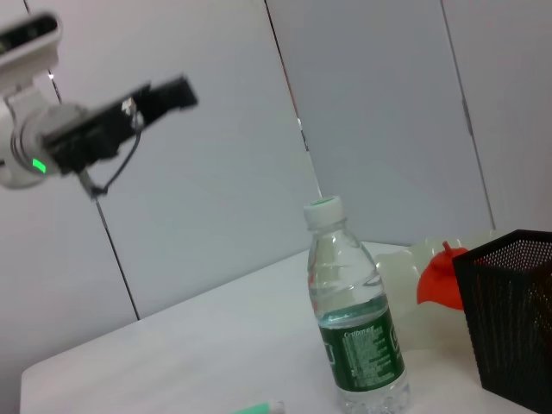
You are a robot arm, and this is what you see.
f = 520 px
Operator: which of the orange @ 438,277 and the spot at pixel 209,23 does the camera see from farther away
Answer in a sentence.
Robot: Of the orange @ 438,277 and the spot at pixel 209,23, the one farther from the camera is the spot at pixel 209,23.
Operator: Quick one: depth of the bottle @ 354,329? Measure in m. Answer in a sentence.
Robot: The camera is separated from the bottle @ 354,329 by 0.404 m.
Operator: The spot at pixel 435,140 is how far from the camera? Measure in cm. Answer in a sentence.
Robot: The distance from the camera to the spot at pixel 435,140 is 72.4 cm.
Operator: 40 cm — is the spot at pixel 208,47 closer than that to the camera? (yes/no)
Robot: no
